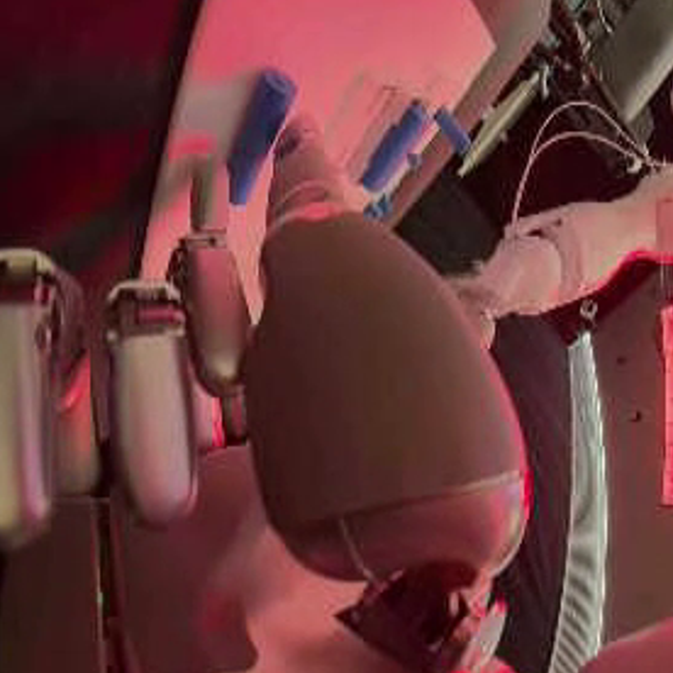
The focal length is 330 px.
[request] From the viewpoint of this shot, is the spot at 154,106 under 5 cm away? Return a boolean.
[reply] False
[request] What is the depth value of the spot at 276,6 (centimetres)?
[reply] Around 8.2 cm.
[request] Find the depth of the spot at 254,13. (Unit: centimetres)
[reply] 7.9 cm or so.
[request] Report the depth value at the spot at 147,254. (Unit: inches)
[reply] It's roughly 5.3 in from the lens.
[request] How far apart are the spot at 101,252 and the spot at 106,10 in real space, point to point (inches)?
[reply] The distance is about 3.4 in.
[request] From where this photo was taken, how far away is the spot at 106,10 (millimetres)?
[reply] It's roughly 48 mm from the lens.
